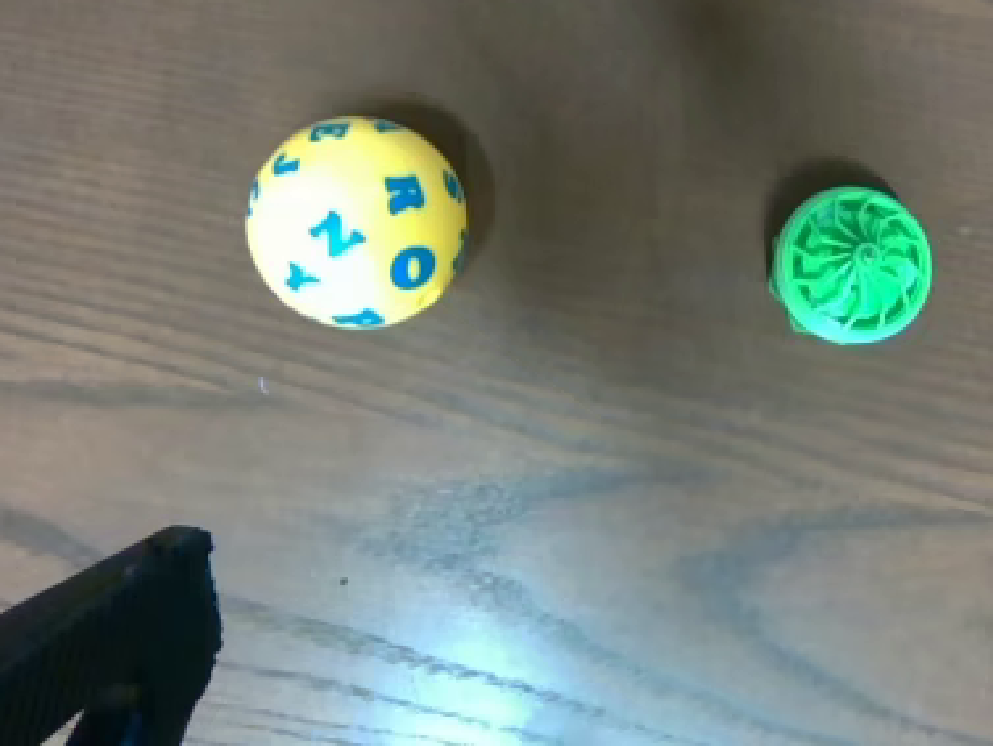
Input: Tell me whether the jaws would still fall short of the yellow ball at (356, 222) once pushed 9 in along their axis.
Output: nope
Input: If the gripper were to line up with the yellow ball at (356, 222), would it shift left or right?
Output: Left, no doubt.
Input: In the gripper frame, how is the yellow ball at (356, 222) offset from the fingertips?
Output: You'd move 2.8 in left, 0.8 in down and 5.9 in forward.
